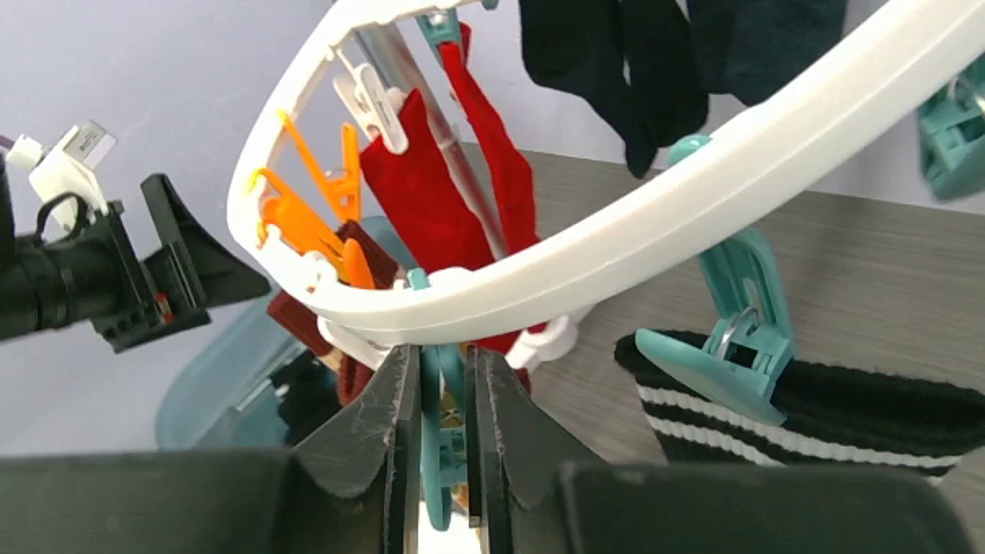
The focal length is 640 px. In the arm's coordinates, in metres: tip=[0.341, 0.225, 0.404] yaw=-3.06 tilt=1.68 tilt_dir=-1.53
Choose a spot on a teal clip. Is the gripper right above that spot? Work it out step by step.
Teal clip: at (433, 445)
Spot straight below the gripper: (452, 365)
Offset right in the image ≈ -0.003 m
Offset up in the image ≈ -0.022 m
Image right, in the arm's axes = (cos(yaw), sin(yaw)) = (cos(-3.06), sin(-3.06)) = (-0.997, -0.082)
Image up, in the arm's axes = (-sin(yaw), cos(yaw)) = (0.082, -0.997)
Move = offset right × image right + offset up × image up = -0.003 × (-0.997, -0.082) + (-0.022) × (0.082, -0.997) = (0.001, 0.022) m
New position = tip + move = (0.341, 0.225) + (0.001, 0.022) = (0.342, 0.247) m
Distance to move = √(0.001² + 0.022²) = 0.022 m
Lined up (within 0.02 m)? 0.022 ≥ 0.02, so no
